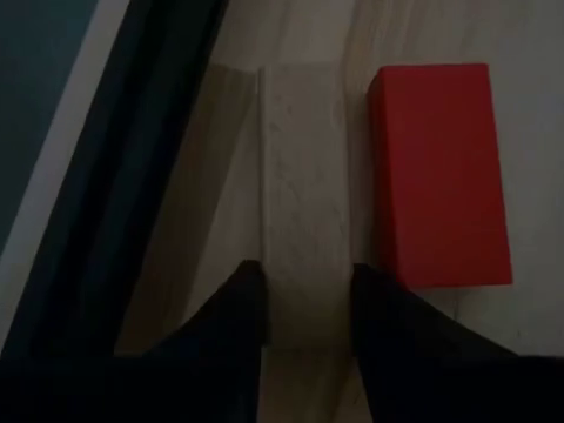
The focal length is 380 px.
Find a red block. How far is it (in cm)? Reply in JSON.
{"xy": [440, 195], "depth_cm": 8.8}
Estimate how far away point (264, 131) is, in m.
0.10
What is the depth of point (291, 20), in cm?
11.0
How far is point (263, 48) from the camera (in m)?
0.11
